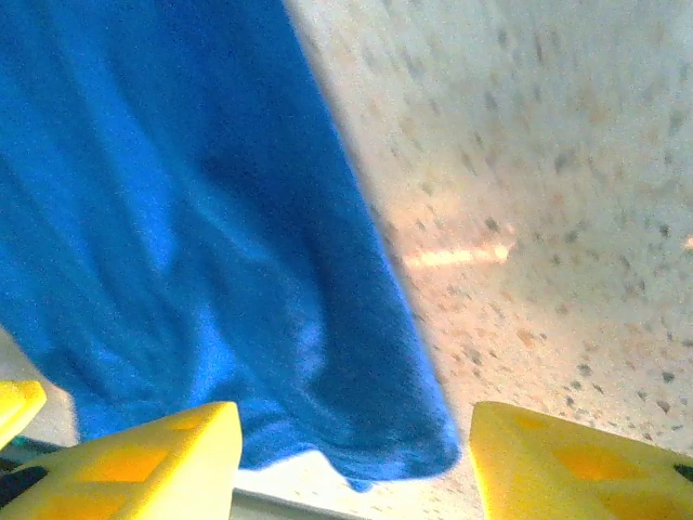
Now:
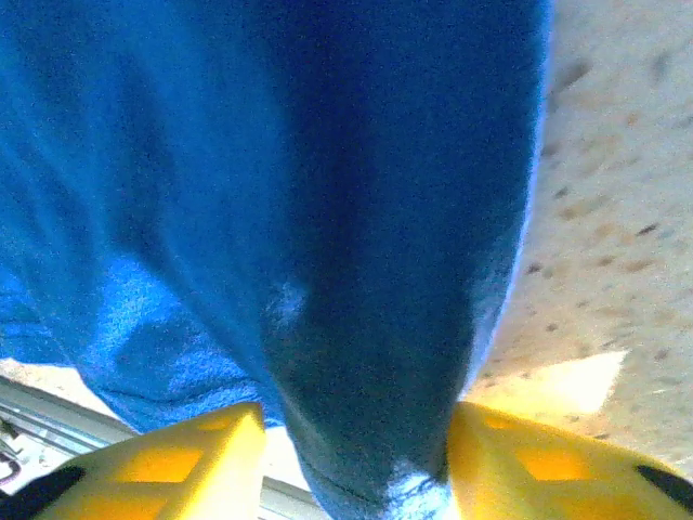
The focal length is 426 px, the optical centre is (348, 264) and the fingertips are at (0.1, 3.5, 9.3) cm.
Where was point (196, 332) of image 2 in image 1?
[253, 385]
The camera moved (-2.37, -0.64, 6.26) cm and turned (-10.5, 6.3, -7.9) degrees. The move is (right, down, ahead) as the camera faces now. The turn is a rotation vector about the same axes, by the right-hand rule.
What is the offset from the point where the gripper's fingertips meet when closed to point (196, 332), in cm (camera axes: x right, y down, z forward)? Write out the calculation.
Match in image 1: (253, 385)
Lens distortion: small
With the camera's turn undone = (253, 385) rotated by (10.5, -6.3, 7.9) degrees = (196, 289)
Shift in y = 289 - 332 = -43 px
Pixels from centre = 289 - 264 = 25 px
Depth = (focal length * move down - pixels from centre * move ahead) / shift = (426 * (-0.64) - 25 * 6.26) / (-43) = (-272.64 - 156.5) / (-43) = -429.14 / (-43) = 10.0 cm
Right of the camera = (x - centre x) * depth / focal length = (196 - 348) * 10.0 / 426 = -3.6 cm
Down from the camera = (y - centre y) * depth / focal length = (332 - 264) * 10.0 / 426 = 1.6 cm
From the fingertips = (right, down, depth) - fingertips = (-3.6, 1.6, 10.0) - (0.1, 3.5, 9.3) = (-3.7, -1.9, 0.7) cm
If I closed now, would that point be between the fingertips? maybe
